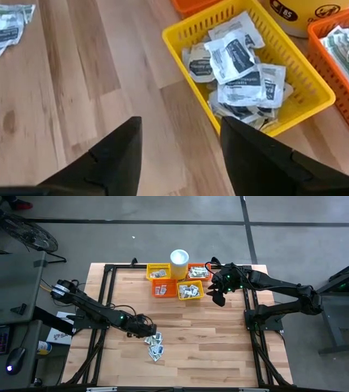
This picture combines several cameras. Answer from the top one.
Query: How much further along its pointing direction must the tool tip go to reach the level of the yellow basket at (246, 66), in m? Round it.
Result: Approx. 0.18 m.
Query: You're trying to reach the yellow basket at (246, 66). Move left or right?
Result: Right, as far as I can tell.
